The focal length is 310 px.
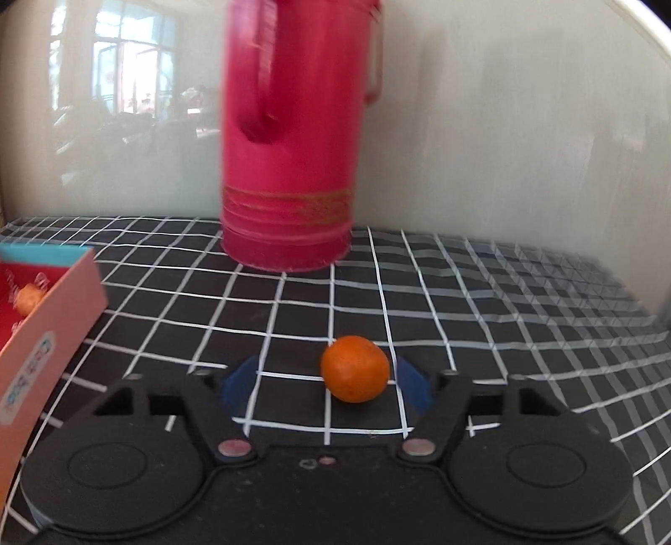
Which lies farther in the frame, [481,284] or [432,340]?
[481,284]

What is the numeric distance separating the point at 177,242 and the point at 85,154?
0.27 metres

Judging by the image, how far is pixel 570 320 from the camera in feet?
0.87

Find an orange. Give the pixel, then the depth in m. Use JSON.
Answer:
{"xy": [355, 369], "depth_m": 0.165}

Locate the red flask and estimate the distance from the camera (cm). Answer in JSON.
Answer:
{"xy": [293, 167], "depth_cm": 25.1}

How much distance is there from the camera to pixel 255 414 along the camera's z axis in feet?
0.55

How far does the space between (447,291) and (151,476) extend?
29.4 centimetres

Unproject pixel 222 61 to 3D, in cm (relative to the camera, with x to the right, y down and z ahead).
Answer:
(-13.3, -28.4, 30.6)

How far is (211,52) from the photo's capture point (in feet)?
0.98

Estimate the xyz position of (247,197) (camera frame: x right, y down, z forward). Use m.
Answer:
(-0.073, -0.079, 0.269)

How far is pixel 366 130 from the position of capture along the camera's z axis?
1.169 feet

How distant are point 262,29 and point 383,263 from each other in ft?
0.83

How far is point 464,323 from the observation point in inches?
9.95

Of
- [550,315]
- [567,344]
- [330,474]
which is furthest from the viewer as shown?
[550,315]

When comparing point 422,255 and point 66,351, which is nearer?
point 66,351

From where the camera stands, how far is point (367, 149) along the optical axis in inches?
14.54

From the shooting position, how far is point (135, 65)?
29.3 centimetres

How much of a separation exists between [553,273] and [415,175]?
9.50 inches

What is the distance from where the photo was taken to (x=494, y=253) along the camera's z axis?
382 mm
